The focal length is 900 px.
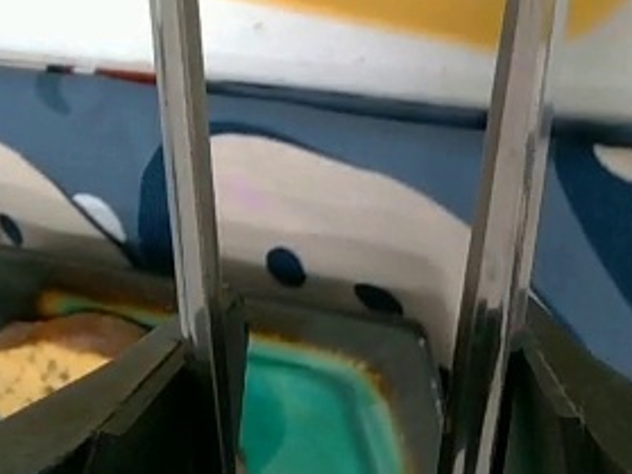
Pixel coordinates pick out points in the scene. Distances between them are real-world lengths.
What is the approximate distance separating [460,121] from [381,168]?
28mm

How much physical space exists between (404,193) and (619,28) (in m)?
0.074

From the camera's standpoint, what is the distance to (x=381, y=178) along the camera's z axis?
9.23 inches

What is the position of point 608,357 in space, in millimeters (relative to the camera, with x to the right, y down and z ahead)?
(77, 32, 233)

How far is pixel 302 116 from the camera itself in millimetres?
237

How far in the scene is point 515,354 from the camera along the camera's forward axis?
11.4cm

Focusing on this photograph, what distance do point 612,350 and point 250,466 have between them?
0.171m

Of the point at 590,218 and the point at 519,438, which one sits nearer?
the point at 519,438

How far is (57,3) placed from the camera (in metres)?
0.271

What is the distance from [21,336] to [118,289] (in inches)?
1.91

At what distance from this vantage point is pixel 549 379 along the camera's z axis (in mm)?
98

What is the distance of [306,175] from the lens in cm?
24.9

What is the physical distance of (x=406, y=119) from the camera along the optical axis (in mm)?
223

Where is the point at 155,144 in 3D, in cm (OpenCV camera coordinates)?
(-4.8, -2.9, 27.6)

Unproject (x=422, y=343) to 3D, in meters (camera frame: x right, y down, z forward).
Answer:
(0.028, 0.028, 0.235)

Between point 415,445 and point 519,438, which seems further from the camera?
point 415,445

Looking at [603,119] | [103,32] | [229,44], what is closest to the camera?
[603,119]

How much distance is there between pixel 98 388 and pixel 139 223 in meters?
0.206

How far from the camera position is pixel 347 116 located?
22.9 centimetres

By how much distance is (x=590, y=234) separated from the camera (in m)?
0.209

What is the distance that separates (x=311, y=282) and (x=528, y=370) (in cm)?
17.1

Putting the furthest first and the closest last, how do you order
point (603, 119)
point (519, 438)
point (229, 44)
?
1. point (229, 44)
2. point (603, 119)
3. point (519, 438)
